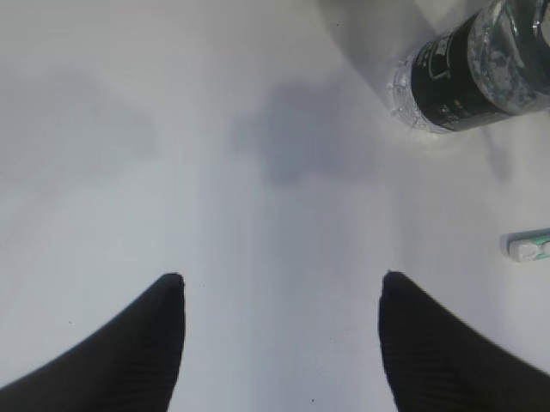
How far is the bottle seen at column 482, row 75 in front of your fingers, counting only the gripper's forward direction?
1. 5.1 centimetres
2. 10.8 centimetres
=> 2. 10.8 centimetres
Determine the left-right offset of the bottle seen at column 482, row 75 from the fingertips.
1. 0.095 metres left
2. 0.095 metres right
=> 2. 0.095 metres right
